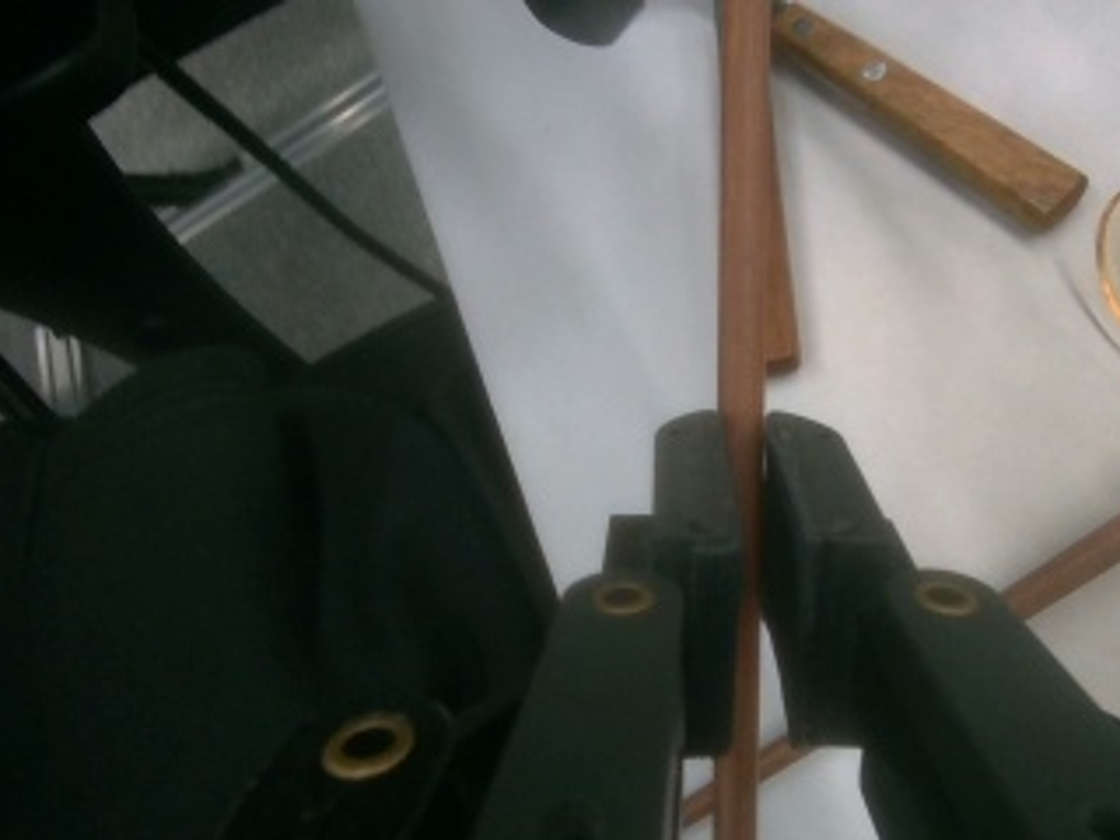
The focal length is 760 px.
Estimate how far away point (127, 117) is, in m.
1.342
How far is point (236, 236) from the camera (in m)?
1.184
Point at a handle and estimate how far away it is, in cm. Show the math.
Location: (1002, 166)
Opposite edges: (907, 139), (938, 88)
Size in pixels = sqrt((938 - 907)^2 + (139 - 88)^2) = 60 px
Physical size ≈ 1.5 cm
Distance from the camera = focal length * physical size / size in pixels = 760 * 1.5 / 60 = 19.0 cm
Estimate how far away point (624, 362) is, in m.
0.205
